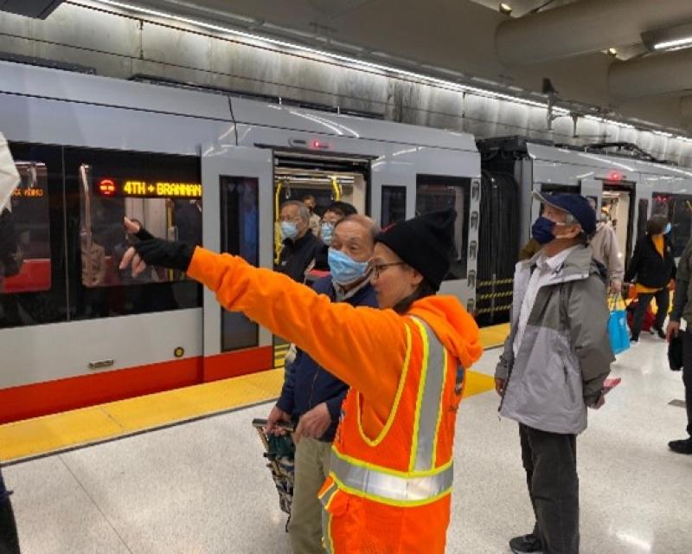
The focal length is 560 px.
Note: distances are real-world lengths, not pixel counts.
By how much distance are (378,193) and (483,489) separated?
319 cm

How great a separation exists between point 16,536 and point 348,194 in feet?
20.0

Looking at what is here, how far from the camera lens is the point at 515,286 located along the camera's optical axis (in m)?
2.72

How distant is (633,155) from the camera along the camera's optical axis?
1009 centimetres

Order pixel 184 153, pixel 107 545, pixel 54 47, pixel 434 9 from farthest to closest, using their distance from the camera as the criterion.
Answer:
pixel 434 9, pixel 54 47, pixel 184 153, pixel 107 545

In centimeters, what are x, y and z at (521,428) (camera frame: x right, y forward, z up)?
(80, 256, -69)

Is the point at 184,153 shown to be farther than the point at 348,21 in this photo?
No

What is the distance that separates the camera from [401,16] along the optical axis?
863 cm

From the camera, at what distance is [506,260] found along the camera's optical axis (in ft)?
24.8

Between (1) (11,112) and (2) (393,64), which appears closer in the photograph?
(1) (11,112)

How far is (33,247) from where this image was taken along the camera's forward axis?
11.9ft

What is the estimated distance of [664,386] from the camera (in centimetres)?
520

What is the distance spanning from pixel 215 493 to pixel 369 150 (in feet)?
11.6

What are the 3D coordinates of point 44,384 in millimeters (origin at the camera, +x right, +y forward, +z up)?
(-2010, 3758, -718)

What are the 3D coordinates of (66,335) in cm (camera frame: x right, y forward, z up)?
(-189, 380, -39)

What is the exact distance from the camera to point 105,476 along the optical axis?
3.18 metres

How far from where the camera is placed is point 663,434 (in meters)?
4.07

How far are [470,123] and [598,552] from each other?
9344 millimetres

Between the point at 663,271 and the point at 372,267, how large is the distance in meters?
6.61

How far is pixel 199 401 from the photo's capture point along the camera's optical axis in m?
4.20

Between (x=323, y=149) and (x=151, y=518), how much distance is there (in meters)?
3.38

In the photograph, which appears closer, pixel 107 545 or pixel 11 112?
pixel 107 545

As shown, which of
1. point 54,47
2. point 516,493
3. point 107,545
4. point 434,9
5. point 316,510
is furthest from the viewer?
point 434,9
